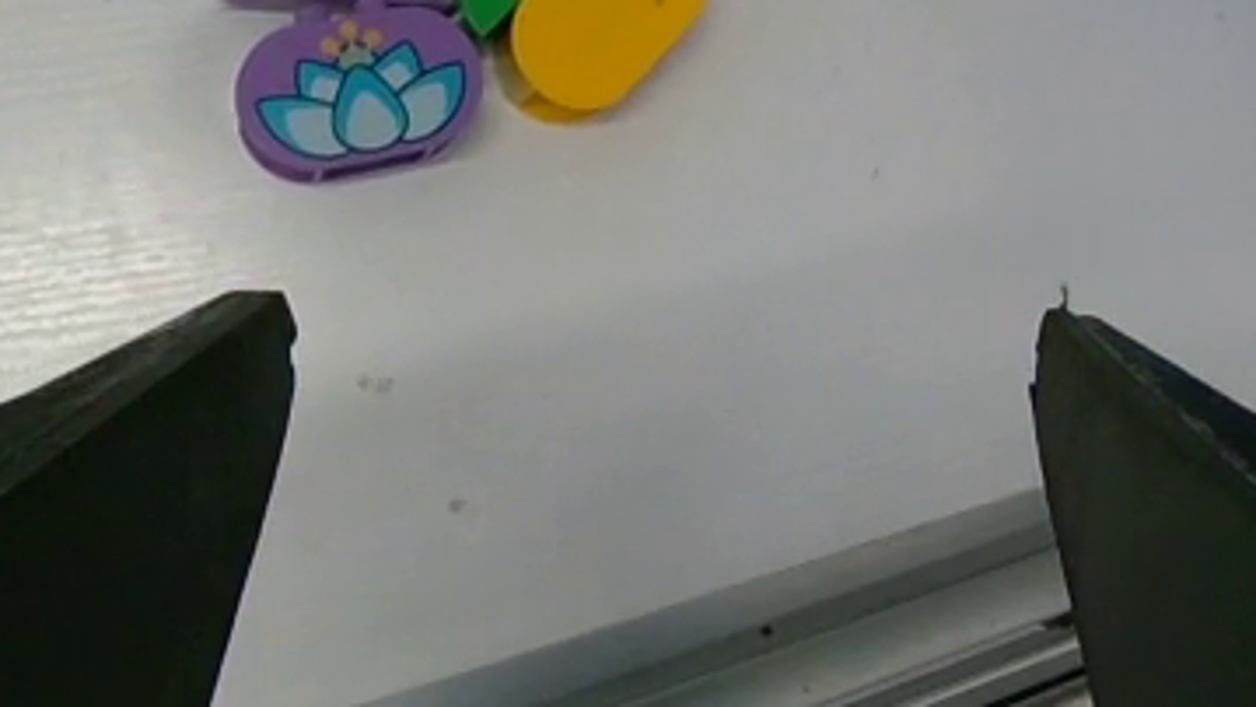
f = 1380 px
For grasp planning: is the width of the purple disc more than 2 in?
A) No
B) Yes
A
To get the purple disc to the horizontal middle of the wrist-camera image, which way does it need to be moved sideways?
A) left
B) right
B
